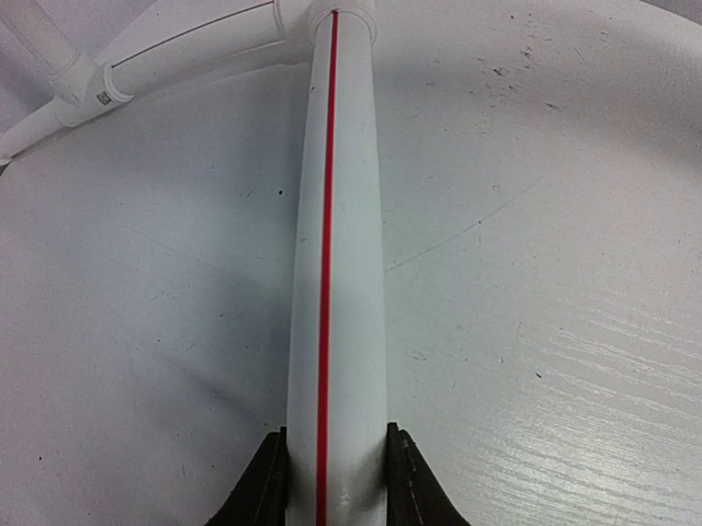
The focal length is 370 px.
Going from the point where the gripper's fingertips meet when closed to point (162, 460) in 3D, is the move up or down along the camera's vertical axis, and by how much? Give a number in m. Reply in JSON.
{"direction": "down", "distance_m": 0.023}

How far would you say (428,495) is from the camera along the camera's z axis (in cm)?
5.6

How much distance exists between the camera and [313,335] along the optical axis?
87mm

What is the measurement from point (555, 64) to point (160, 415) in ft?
0.798

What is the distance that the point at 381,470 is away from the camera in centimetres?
7.7

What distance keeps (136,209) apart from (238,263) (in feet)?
0.248

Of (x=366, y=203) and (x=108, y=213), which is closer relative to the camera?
(x=366, y=203)

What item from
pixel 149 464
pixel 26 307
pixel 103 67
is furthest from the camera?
pixel 103 67

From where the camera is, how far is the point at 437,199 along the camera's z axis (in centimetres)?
13.5

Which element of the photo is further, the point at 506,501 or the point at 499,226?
the point at 499,226

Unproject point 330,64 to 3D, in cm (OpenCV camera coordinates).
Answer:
(-0.4, -7.5, 13.3)

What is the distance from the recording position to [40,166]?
0.227 meters

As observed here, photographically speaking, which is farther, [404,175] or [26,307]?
[26,307]

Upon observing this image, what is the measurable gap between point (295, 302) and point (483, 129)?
10.9 centimetres

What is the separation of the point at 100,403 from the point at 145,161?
0.428ft

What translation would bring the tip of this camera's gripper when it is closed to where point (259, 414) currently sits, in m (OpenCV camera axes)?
(-0.027, 0.001, 0.020)

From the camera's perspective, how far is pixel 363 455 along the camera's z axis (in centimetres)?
7.4

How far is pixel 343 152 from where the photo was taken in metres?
0.112

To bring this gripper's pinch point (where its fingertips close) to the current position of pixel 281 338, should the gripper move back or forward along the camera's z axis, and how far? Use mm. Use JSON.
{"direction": "forward", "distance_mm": 31}

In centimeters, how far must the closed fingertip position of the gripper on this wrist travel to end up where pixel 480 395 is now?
4.4

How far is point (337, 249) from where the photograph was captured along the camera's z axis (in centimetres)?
9.6

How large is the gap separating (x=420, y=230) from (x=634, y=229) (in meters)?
0.085

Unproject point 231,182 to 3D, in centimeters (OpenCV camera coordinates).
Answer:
(-4.9, -3.3, 16.1)

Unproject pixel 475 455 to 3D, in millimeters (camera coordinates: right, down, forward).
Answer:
(39, 59, 95)

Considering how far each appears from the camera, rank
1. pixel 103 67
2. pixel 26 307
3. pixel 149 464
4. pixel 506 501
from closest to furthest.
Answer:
1. pixel 506 501
2. pixel 149 464
3. pixel 26 307
4. pixel 103 67

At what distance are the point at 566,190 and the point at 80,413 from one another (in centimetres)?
22.3

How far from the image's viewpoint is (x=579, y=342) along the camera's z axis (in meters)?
0.101
